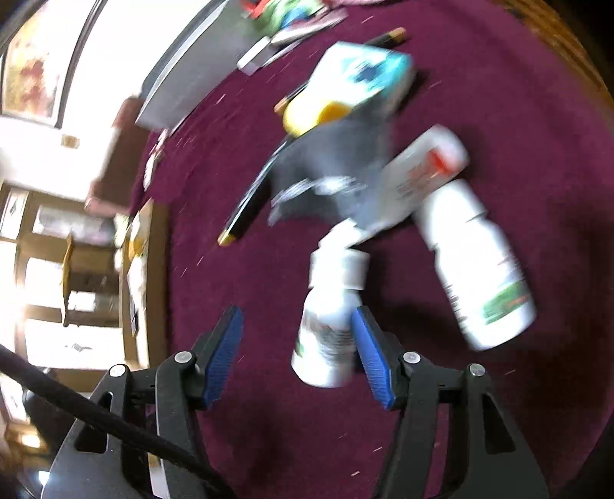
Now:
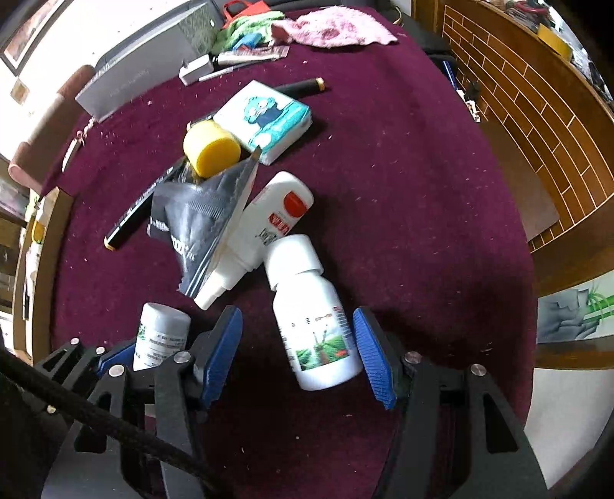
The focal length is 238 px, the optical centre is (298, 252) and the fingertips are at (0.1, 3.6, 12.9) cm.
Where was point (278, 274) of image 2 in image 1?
[443, 228]
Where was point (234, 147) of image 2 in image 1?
[345, 111]
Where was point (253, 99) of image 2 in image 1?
[345, 60]
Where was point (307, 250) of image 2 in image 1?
[469, 195]
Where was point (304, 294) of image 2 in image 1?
[477, 243]
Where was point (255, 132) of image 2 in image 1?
[364, 89]
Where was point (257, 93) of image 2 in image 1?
[347, 54]
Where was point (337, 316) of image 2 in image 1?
[513, 259]
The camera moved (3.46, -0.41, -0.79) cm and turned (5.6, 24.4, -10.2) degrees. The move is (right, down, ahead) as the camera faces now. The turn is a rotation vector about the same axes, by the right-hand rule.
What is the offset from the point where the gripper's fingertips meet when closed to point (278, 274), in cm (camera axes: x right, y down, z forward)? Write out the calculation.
Match in image 1: (443, 228)
Lens distortion: too large to triangulate
Estimated depth ≈ 12.3 cm
Right of the camera = (x - centre x) * depth / focal length = (278 - 298) * 12.3 / 238 = -1.0 cm
Down from the camera = (y - centre y) * depth / focal length = (274 - 252) * 12.3 / 238 = 1.1 cm
From the fingertips = (right, down, depth) - fingertips = (-1.0, 1.1, 12.3) - (0.1, 3.6, 12.9) = (-1.1, -2.5, -0.6) cm
If I closed now, would that point be between the fingertips? no
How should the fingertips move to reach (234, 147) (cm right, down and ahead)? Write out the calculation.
Match in image 1: (345, 111)
Lens distortion: too large to triangulate
Estimated depth ≈ 16.6 cm
Right of the camera ≈ -4.9 cm
Down from the camera ≈ -8.1 cm
From the fingertips = (right, down, depth) - fingertips = (-4.9, -8.1, 16.6) - (0.1, 3.6, 12.9) = (-5.0, -11.7, 3.7) cm
If I closed now, would that point be between the fingertips? no
